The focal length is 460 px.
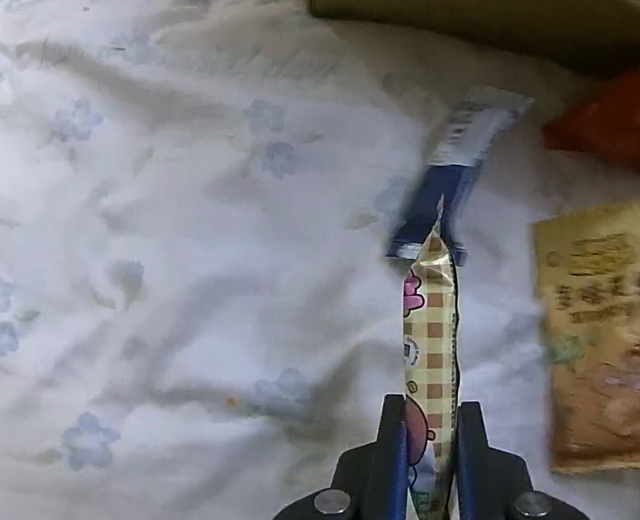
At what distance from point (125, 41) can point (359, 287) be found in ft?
0.495

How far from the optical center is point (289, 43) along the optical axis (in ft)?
0.606

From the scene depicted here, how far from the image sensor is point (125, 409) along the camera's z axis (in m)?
0.151

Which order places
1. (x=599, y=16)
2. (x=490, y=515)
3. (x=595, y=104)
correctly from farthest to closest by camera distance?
(x=595, y=104) > (x=599, y=16) > (x=490, y=515)

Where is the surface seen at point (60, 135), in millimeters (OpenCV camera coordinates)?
(-113, -53, 170)

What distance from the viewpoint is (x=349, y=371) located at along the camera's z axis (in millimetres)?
158

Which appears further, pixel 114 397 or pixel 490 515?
pixel 114 397

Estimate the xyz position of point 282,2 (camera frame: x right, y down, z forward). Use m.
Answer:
(-0.023, -0.118, 0.191)

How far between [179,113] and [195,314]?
0.256 ft

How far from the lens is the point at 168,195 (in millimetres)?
166

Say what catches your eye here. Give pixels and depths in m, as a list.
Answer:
- tan peanut packet [608, 333]: 0.147 m
- navy-and-white bar [450, 168]: 0.166 m
- yellow checkered snack bar [431, 333]: 0.104 m
- white floral quilt [126, 190]: 0.166 m

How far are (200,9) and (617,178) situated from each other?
0.214 m

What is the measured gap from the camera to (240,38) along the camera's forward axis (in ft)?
0.601

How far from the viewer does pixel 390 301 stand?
16.5cm

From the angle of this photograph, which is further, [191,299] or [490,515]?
[191,299]

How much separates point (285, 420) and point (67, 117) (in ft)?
0.499

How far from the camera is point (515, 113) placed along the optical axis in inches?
6.77

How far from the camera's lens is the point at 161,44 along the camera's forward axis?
180 millimetres
